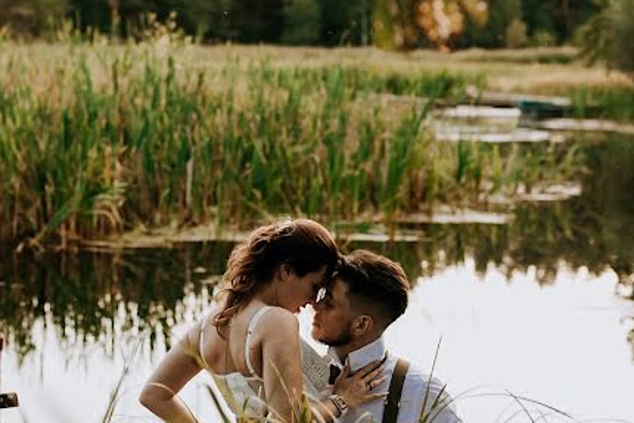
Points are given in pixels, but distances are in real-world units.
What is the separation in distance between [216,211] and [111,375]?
12.4 feet

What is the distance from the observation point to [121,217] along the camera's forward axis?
998cm

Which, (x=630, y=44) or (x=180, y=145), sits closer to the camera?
(x=180, y=145)

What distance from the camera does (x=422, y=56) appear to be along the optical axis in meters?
47.9

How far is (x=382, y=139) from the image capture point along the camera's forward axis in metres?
11.3

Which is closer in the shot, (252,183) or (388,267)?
(388,267)

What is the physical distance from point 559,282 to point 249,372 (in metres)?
5.83

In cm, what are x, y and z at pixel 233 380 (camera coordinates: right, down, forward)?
(-21, 42, 365)

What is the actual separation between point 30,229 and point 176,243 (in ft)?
3.23

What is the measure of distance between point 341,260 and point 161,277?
5213 mm

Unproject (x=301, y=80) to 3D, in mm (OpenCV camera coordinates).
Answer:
(-127, -1070, 11955)

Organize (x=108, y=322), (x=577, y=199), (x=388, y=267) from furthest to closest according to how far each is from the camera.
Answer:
1. (x=577, y=199)
2. (x=108, y=322)
3. (x=388, y=267)

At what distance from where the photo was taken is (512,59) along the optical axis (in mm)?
58339

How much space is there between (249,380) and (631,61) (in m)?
28.0

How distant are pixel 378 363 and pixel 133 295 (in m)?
4.77

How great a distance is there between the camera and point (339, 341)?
354 centimetres

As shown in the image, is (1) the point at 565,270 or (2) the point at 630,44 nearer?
(1) the point at 565,270

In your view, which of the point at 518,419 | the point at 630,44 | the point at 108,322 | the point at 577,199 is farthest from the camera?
the point at 630,44

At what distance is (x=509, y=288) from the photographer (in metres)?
8.85

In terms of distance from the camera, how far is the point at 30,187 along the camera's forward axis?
9.33 metres

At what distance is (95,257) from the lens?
9.22 m

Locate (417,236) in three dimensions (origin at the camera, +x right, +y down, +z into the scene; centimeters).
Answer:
(70, 18, 1036)

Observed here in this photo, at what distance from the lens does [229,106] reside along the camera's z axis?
1046 cm
